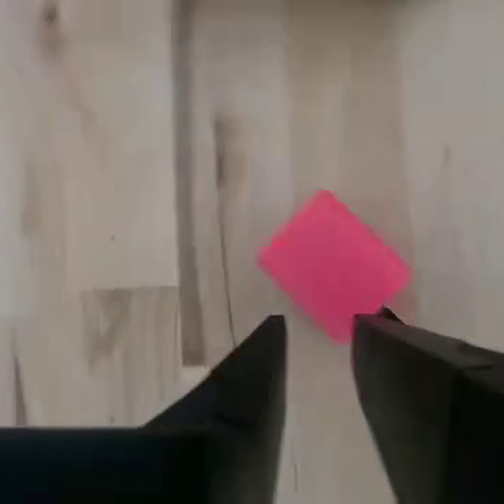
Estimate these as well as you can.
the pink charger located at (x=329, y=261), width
about 3.7 centimetres
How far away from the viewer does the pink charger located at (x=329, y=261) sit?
about 13.6 centimetres
